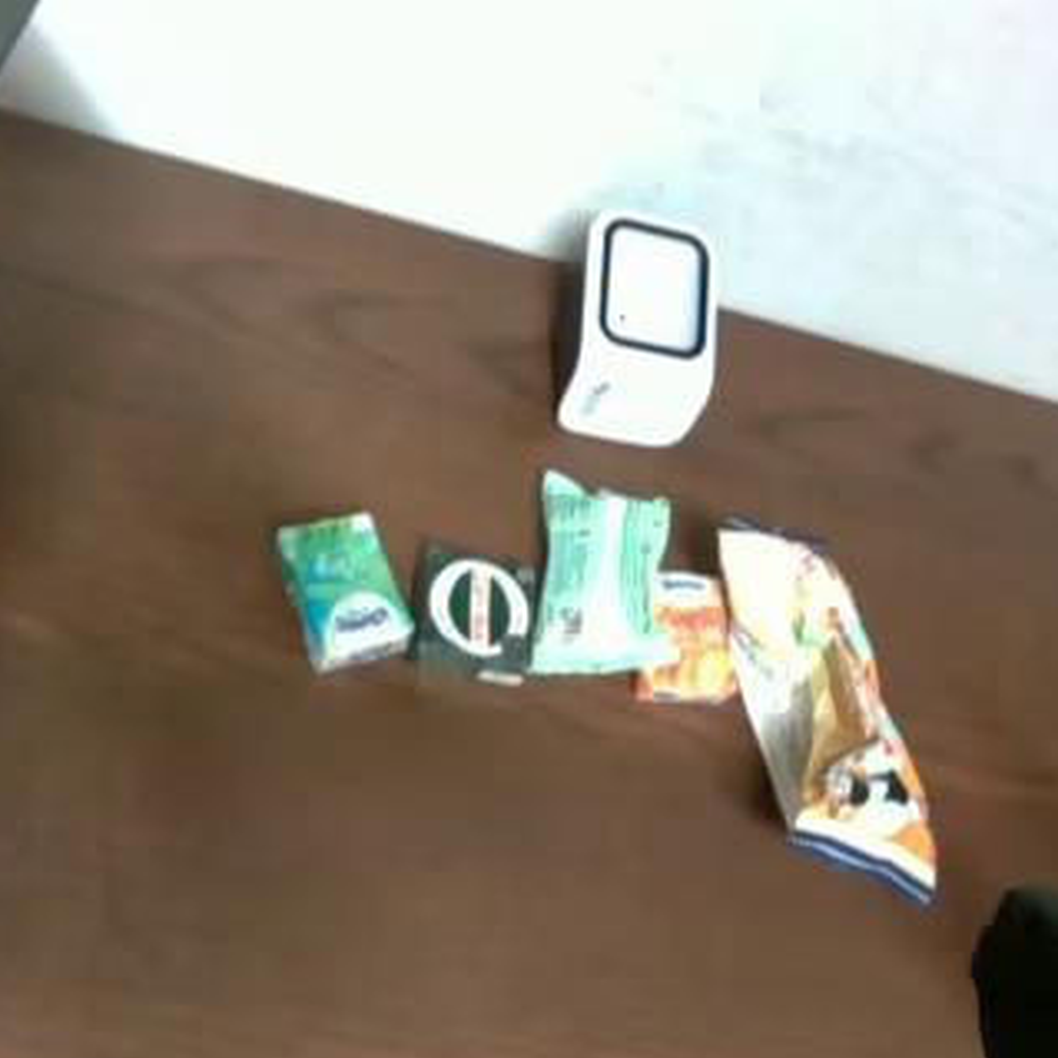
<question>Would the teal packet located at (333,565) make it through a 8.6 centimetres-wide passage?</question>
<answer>yes</answer>
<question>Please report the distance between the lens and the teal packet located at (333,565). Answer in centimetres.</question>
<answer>55.7</answer>
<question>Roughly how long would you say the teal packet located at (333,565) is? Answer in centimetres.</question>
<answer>7.6</answer>
